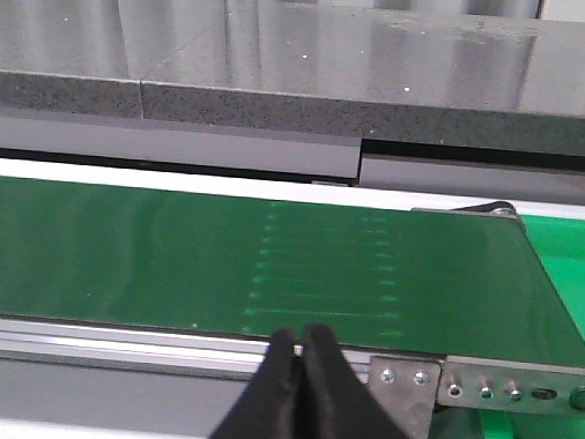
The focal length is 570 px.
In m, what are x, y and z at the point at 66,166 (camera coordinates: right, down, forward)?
(-0.235, -0.055, 0.597)

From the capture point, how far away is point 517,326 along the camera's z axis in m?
0.297

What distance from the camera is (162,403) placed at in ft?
1.087

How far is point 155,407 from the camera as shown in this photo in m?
0.329

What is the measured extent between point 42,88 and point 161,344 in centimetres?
38.6

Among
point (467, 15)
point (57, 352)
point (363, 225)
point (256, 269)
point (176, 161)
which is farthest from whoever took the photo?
point (467, 15)

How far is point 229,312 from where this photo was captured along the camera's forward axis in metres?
0.295

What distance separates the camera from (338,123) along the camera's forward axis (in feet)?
1.836

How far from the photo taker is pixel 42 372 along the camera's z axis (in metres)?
0.340

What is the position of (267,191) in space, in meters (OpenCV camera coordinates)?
(-0.025, -0.029, 0.579)

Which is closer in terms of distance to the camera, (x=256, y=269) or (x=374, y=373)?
(x=374, y=373)

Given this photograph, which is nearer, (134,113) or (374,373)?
(374,373)

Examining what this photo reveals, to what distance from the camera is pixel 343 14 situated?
99.5 cm

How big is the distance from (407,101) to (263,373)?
0.496m

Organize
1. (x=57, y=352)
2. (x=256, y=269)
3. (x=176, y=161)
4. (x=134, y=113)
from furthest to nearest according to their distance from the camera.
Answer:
(x=176, y=161) → (x=134, y=113) → (x=256, y=269) → (x=57, y=352)

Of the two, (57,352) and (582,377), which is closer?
(582,377)

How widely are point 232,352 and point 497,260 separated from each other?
17.6 cm

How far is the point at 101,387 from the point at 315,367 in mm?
282

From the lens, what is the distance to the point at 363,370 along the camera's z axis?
27.9cm

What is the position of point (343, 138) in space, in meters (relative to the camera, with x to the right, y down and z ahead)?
(0.052, -0.083, 0.577)

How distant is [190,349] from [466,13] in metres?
1.014

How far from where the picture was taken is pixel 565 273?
0.469m

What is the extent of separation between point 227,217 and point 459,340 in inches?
6.79
